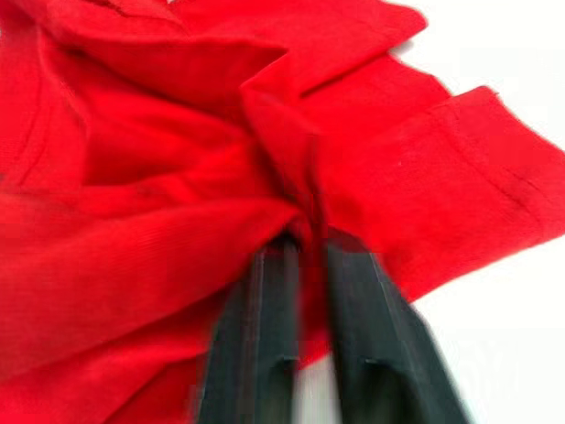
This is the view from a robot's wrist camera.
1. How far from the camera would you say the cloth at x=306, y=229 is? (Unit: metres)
0.087 meters
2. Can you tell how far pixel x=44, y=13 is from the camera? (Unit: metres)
0.132 meters
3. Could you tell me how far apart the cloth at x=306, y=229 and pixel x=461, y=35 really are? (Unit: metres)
0.114 meters
